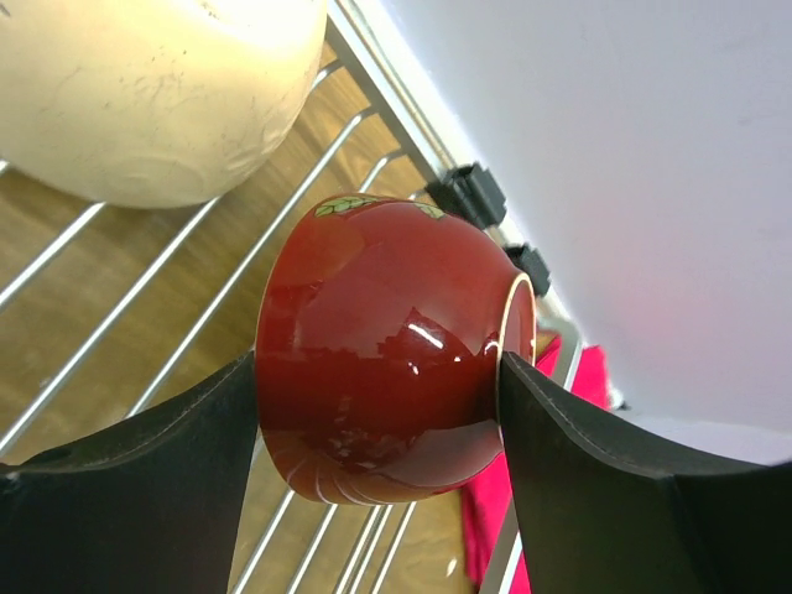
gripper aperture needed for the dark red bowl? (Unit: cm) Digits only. 6.6
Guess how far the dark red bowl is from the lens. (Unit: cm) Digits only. 12.5
